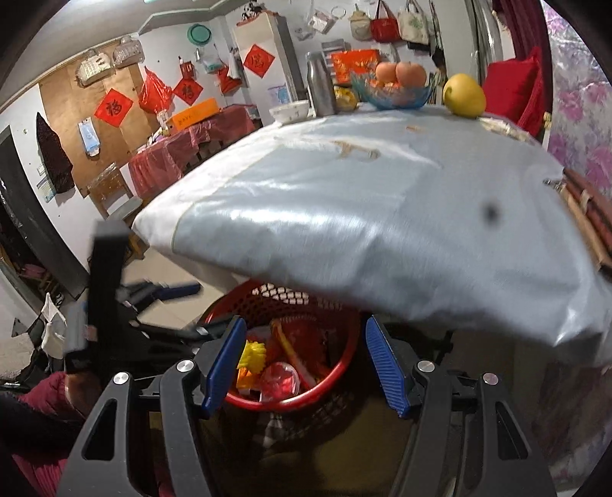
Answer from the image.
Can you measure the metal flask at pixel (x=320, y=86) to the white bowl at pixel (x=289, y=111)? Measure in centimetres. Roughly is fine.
13

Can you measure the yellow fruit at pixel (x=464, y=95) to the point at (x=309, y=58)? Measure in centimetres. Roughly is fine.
44

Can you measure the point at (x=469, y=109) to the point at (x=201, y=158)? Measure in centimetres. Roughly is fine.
175

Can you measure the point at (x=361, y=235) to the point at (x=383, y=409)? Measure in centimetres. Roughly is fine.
18

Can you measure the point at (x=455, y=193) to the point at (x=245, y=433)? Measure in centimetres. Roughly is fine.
40

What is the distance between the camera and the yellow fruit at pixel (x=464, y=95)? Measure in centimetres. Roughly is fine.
40

